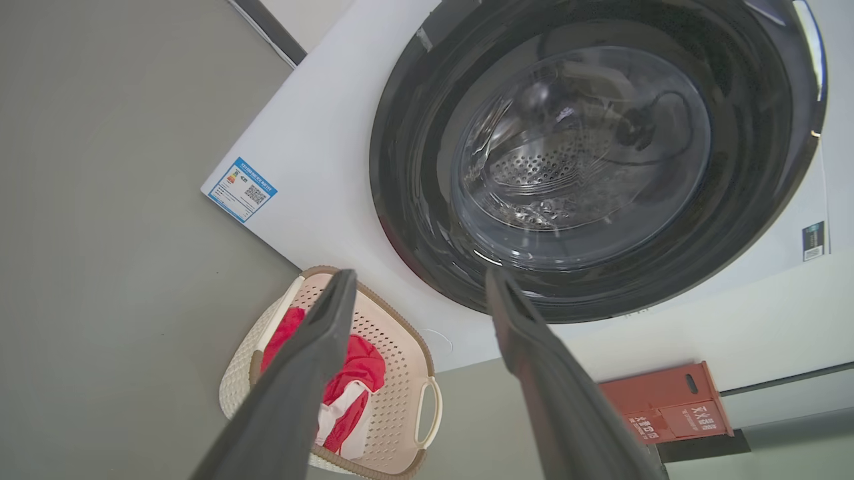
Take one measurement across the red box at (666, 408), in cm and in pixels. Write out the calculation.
Actual size ≈ 31.2 cm
Edges: (658, 370), (674, 441)
Apparent size = √((674 − 658)² + (441 − 370)²) = 73 px
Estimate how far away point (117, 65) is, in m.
0.498
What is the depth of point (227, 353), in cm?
44.2
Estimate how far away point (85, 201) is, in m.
0.393
